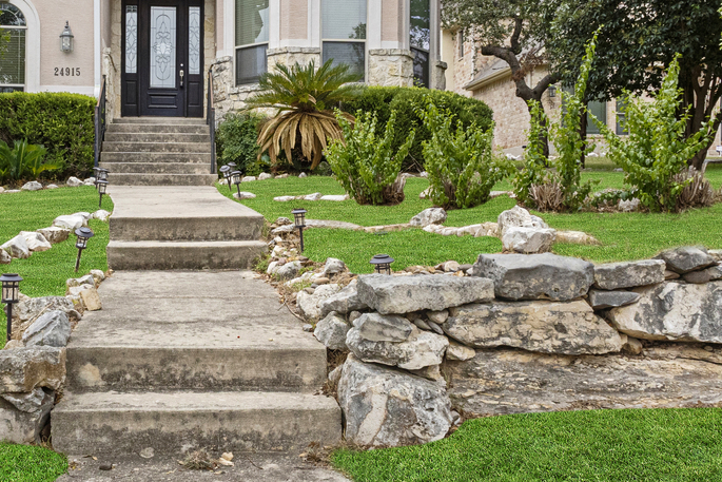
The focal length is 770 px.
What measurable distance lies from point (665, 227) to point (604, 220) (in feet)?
1.72

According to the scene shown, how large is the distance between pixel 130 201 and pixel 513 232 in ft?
14.8

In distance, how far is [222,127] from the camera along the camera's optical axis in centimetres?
1298

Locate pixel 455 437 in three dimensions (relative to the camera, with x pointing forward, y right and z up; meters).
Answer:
(3.32, 0.36, -0.80)

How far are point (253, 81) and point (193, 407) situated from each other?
40.4 feet

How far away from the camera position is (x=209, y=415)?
10.2 feet

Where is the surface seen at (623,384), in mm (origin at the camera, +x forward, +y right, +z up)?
(3799, 1151, -640)

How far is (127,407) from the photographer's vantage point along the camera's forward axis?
3.05m

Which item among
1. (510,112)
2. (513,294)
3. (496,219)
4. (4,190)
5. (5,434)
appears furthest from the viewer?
(510,112)

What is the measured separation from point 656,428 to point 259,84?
37.5 ft

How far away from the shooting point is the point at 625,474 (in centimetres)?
309

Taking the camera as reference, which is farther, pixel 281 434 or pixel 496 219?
pixel 496 219

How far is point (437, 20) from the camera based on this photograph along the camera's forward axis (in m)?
15.9

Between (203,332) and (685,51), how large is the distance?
39.1 ft

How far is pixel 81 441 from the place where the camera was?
298cm

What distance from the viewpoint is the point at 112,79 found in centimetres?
1464

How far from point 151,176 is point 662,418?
920cm

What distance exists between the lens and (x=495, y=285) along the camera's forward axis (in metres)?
3.72

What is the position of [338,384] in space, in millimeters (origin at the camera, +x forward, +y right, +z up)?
(3440, -122, -623)

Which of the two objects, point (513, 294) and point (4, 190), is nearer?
point (513, 294)

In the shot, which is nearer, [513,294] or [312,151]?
[513,294]

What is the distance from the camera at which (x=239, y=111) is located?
13.3 metres

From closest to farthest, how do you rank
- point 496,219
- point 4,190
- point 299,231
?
point 299,231
point 496,219
point 4,190
